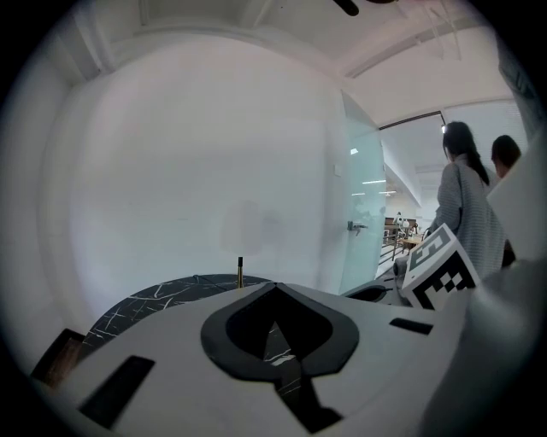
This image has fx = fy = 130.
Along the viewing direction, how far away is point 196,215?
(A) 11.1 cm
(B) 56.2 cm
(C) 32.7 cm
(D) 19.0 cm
B

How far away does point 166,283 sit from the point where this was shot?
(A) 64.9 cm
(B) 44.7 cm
B

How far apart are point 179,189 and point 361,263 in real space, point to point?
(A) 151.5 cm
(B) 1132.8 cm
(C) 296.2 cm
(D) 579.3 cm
A

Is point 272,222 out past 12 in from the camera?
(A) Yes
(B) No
A

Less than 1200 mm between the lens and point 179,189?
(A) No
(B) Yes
B

